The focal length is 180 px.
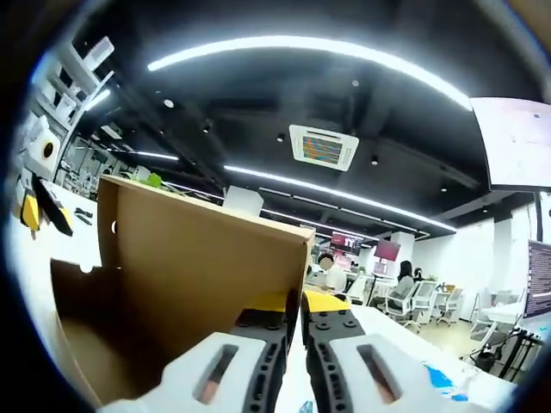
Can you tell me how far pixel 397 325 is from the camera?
1.902 ft

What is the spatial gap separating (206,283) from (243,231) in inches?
2.42

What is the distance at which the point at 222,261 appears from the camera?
12.5 centimetres

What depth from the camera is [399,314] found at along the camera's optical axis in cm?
210.2

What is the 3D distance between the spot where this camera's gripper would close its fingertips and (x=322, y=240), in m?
5.232

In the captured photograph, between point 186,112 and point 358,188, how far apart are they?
3.624 metres

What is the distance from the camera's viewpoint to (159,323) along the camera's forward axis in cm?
15.2

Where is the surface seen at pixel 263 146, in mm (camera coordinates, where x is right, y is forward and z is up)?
(-488, 3075, 1122)

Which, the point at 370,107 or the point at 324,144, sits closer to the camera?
the point at 370,107

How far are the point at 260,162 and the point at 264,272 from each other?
12.091 feet

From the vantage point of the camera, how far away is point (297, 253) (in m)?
0.106

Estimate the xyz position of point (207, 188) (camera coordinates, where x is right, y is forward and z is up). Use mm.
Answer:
(-2466, 5008, 648)

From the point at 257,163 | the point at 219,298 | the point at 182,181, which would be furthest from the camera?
the point at 182,181

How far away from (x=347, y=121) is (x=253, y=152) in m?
1.908

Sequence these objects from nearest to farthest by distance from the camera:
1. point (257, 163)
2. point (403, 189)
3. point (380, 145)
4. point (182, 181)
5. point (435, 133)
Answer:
point (435, 133) → point (380, 145) → point (403, 189) → point (257, 163) → point (182, 181)

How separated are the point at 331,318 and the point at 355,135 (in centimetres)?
256.8

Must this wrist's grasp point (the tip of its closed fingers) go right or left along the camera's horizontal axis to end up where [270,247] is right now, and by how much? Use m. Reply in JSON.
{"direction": "left", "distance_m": 0.024}

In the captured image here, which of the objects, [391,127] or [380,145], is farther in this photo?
[380,145]

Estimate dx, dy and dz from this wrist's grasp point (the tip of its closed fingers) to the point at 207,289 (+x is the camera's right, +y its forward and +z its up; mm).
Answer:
(-80, 1, -11)

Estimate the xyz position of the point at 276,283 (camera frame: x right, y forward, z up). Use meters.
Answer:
(-0.009, 0.113, -0.049)

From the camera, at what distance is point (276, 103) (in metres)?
2.070

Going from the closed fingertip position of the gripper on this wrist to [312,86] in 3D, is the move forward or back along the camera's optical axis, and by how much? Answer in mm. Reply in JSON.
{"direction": "forward", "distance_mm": 1575}

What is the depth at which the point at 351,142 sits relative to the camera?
218.4 cm

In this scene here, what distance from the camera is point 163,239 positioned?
5.59 inches

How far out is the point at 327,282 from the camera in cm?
253.1

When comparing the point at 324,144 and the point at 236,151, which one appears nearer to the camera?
the point at 324,144

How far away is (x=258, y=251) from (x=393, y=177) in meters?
3.357
